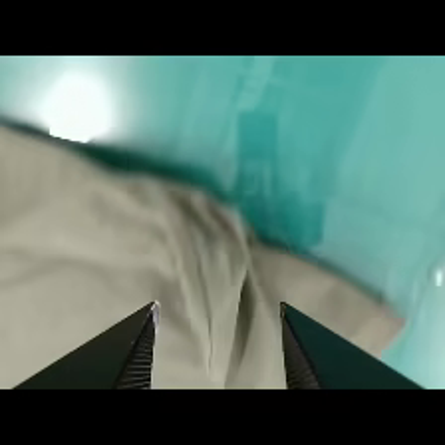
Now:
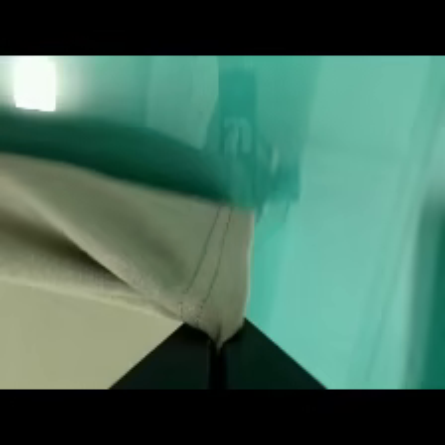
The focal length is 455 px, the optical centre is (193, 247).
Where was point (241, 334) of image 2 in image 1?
on the gripper
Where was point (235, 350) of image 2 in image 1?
on the gripper
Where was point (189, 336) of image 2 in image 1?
on the gripper
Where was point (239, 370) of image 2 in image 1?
on the gripper
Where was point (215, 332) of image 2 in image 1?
on the gripper
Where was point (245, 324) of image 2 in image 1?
on the gripper
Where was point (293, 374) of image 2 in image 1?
on the gripper
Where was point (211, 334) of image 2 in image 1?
on the gripper
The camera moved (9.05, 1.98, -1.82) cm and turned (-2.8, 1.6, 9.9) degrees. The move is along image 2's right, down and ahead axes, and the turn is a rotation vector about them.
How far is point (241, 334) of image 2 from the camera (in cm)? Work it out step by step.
In image 1: it moves with the camera, so can't triangulate
Depth ≈ 13.4 cm
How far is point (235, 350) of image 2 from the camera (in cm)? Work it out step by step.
In image 1: it moves with the camera, so can't triangulate
Depth ≈ 12.6 cm
